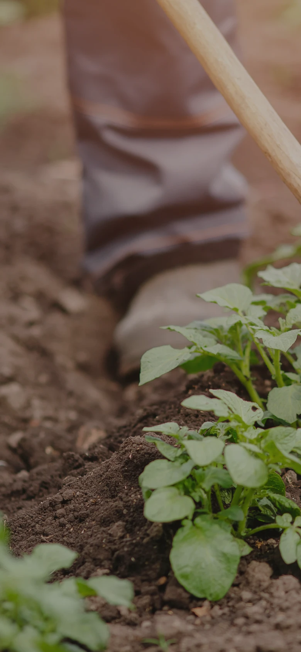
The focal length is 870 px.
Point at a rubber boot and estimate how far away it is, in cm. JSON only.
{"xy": [169, 309], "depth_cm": 79.5}
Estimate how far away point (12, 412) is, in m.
0.700
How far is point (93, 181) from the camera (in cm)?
85.3
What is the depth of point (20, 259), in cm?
96.4
